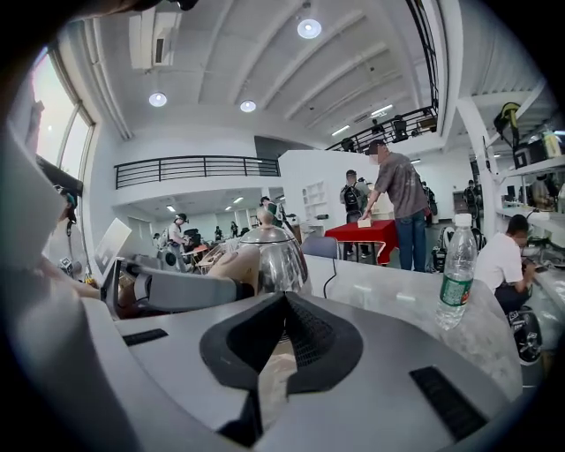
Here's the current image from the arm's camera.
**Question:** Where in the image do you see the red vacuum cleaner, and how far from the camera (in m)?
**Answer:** not in this picture

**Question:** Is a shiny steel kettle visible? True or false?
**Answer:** true

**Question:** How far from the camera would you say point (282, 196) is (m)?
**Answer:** 5.91 m

